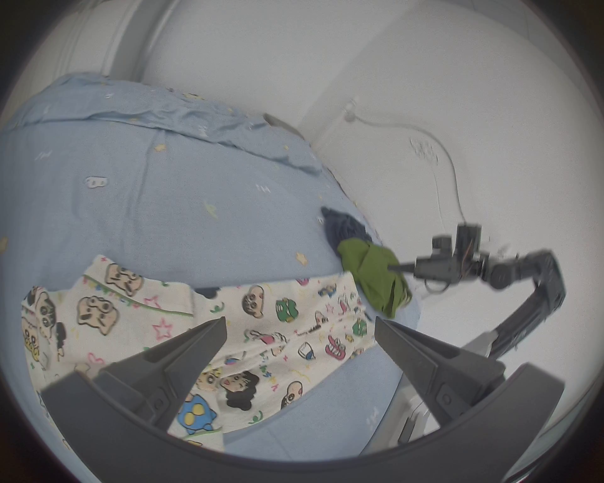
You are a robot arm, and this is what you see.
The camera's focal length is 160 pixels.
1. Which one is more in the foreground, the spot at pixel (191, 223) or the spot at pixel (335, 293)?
the spot at pixel (191, 223)
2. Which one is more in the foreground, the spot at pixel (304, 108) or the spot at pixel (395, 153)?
the spot at pixel (395, 153)
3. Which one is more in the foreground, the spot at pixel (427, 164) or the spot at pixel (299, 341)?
the spot at pixel (299, 341)
